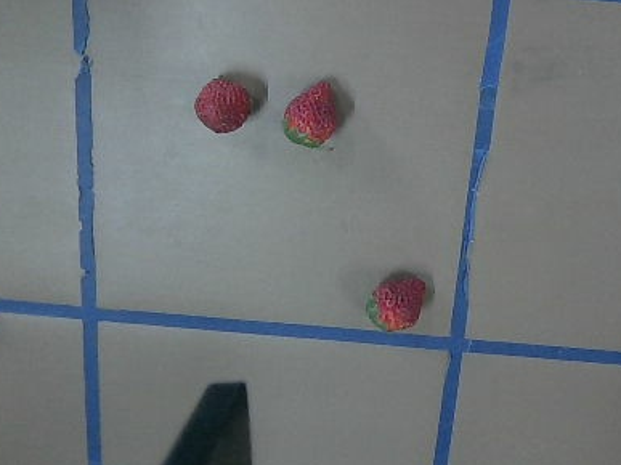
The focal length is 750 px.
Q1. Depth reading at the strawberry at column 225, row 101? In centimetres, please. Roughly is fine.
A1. 42 centimetres.

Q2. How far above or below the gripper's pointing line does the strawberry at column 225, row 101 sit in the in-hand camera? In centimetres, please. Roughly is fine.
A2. Up: 5 centimetres.

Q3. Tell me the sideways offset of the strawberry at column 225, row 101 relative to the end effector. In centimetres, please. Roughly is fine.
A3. Left: 12 centimetres.

